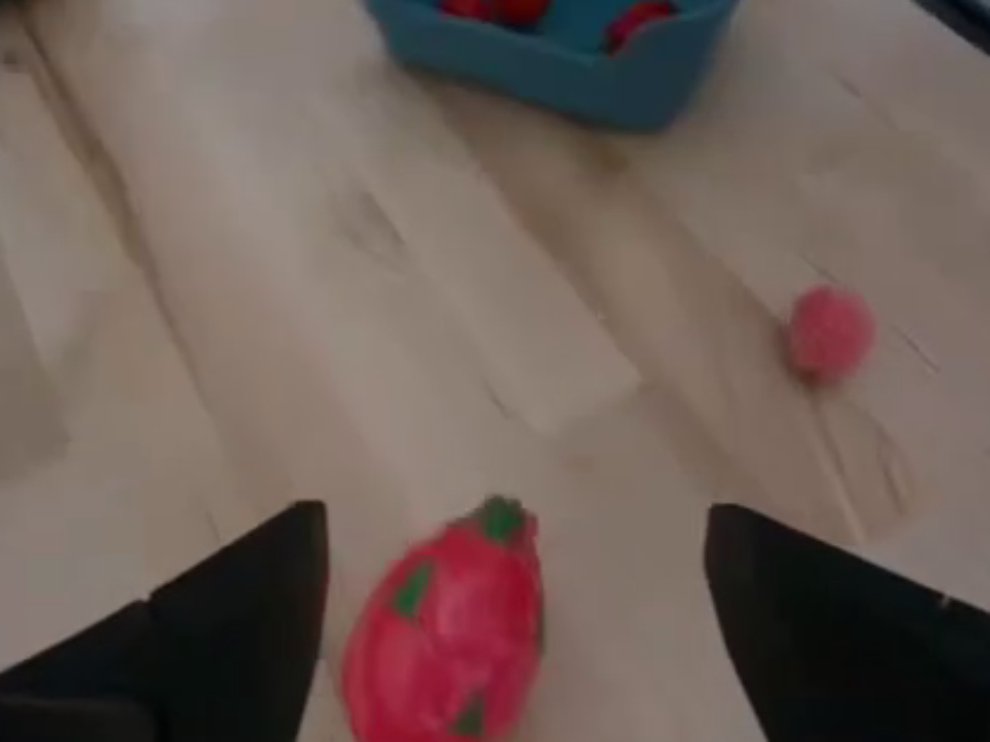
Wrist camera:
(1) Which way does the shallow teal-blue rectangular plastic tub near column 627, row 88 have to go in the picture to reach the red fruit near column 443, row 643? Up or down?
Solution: down
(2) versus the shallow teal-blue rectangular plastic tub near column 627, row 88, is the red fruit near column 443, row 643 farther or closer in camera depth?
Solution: closer
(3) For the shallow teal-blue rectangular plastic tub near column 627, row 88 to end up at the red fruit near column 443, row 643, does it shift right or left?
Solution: left
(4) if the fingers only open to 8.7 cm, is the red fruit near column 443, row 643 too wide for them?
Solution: no
